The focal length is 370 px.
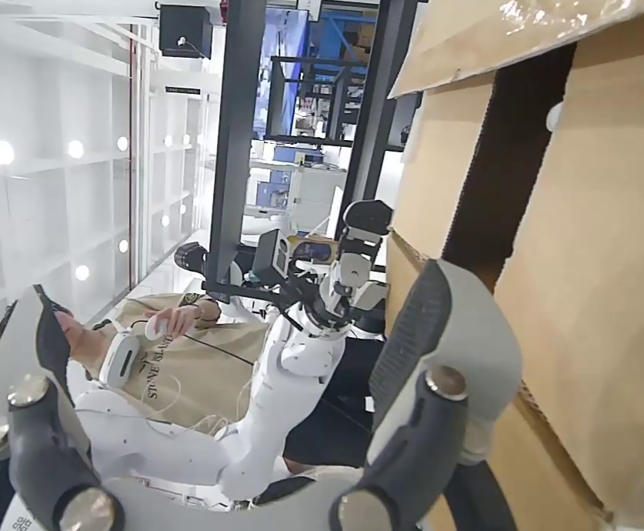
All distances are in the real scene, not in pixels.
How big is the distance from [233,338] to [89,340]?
1.491 feet

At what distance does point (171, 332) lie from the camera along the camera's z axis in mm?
983

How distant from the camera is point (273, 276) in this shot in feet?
1.49

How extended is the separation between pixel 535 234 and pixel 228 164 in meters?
0.74

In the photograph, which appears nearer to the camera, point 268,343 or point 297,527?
point 297,527

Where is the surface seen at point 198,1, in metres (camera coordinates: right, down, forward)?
(-1.257, -2.745, 3.553)

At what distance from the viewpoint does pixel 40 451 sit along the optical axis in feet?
0.20

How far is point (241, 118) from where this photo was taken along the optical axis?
0.88 m

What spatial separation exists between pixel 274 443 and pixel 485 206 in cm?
52.5

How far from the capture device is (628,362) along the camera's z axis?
11.7 centimetres

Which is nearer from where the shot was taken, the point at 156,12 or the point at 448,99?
the point at 448,99

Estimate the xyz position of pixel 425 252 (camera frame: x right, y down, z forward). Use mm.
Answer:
(77, -7, 304)

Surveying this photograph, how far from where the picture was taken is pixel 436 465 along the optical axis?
71mm

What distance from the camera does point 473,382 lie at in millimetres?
86

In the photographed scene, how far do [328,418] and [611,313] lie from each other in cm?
91.5

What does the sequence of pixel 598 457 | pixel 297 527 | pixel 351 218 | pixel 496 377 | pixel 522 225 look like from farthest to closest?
pixel 351 218 > pixel 522 225 > pixel 598 457 > pixel 496 377 > pixel 297 527

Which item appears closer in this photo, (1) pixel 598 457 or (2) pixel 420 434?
(2) pixel 420 434

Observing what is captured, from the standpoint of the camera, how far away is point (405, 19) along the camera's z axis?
743 millimetres

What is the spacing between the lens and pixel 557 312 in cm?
15.5

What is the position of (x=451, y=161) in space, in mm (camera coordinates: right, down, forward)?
(91, -72, 284)

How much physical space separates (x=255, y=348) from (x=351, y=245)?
0.66 m

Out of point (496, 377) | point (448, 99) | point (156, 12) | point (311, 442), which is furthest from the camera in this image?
point (156, 12)
